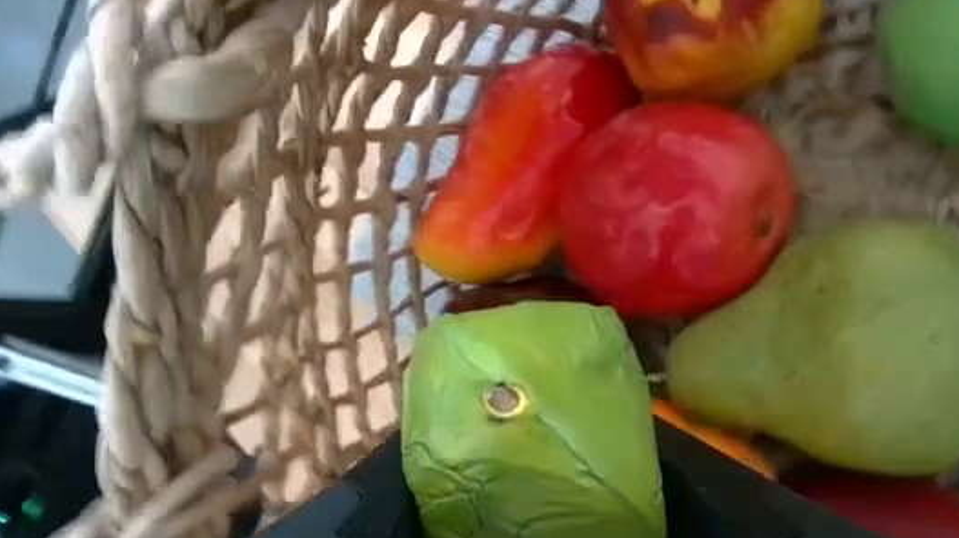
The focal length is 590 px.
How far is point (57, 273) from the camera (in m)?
0.43
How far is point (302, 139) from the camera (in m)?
0.17
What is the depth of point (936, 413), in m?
0.15
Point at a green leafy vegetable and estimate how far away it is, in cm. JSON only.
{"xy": [530, 444], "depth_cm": 7.1}
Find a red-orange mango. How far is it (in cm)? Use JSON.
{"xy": [497, 160], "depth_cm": 23.0}
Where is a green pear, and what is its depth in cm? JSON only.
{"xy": [861, 348], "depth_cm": 16.0}
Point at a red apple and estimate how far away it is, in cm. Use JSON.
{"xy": [674, 208], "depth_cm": 18.7}
